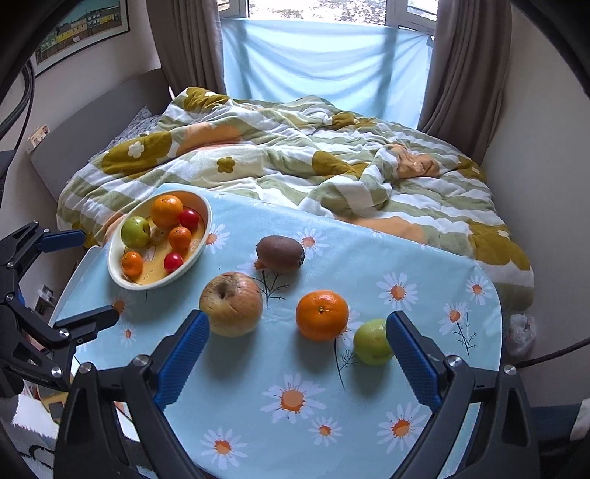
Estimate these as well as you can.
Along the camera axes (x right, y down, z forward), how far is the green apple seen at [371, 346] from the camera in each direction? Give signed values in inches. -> (3.0, 3.8, 8.1)
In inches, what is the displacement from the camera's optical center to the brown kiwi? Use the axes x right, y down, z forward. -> (-0.8, 0.1, 11.2)
